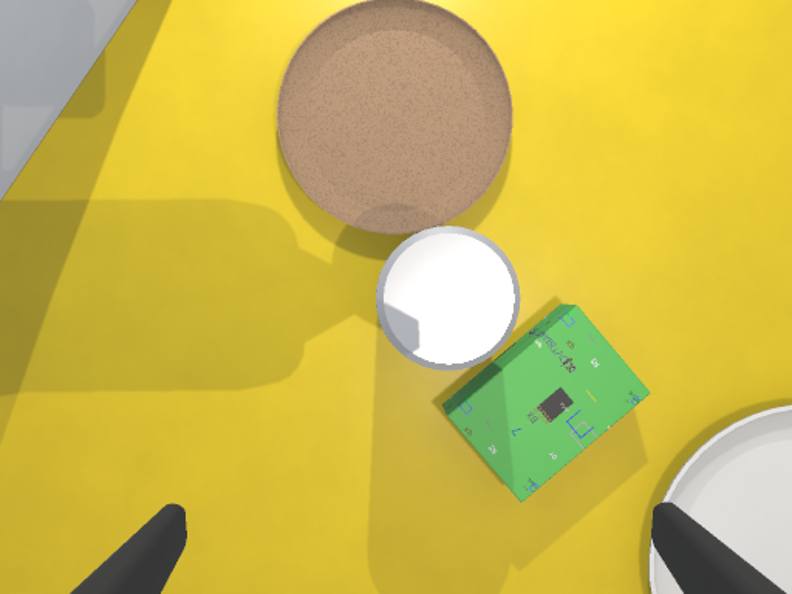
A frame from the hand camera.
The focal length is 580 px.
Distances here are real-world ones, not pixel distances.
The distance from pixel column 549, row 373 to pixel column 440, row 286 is 12.0 cm.
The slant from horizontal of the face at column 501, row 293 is 0°.
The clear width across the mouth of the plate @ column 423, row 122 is 15.5 cm.
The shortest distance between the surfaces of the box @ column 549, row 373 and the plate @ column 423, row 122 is 9.1 cm.
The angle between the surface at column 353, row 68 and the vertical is 90°.
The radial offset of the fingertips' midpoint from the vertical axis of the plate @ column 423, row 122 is 16.5 cm.
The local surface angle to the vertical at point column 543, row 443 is 90°.
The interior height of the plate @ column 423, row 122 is 1.2 cm.
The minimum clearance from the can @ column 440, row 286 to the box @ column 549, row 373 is 2.5 cm.
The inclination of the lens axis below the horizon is 88°.
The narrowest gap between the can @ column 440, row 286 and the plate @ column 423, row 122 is 0.6 cm.
